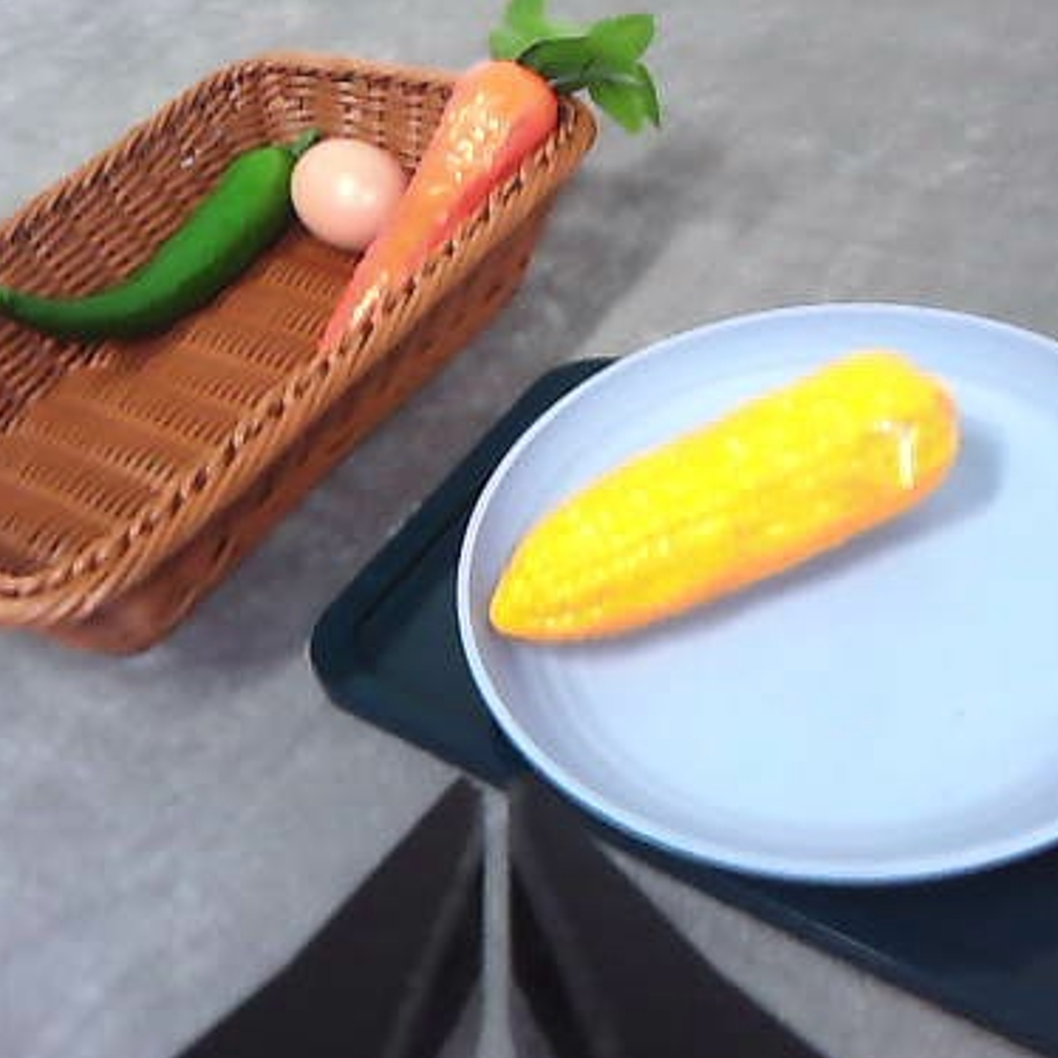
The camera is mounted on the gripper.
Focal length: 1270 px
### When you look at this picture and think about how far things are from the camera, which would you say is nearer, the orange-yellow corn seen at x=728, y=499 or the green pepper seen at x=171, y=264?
orange-yellow corn

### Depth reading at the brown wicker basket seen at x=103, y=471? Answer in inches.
18.1

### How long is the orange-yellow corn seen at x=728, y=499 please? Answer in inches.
5.4

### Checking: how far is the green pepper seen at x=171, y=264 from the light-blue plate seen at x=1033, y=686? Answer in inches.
13.7

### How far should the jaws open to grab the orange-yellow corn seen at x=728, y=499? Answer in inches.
1.7

